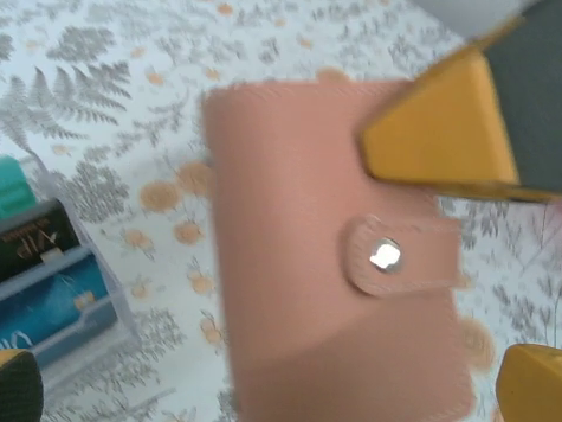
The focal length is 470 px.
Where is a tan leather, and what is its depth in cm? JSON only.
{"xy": [346, 350], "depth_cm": 12.7}
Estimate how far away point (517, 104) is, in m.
0.123
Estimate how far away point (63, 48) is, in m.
0.452
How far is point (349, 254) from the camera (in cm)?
12.8
